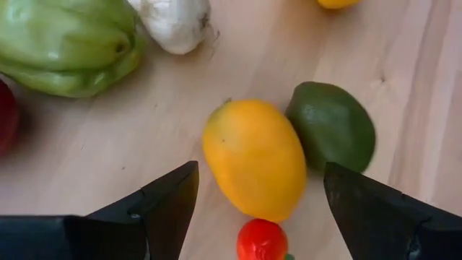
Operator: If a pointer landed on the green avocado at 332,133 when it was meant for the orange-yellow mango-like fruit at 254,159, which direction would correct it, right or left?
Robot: left
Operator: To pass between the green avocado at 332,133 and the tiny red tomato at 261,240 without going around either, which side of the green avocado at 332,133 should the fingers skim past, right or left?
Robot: left
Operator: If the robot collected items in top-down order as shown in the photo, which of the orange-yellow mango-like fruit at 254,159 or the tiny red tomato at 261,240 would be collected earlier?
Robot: the orange-yellow mango-like fruit
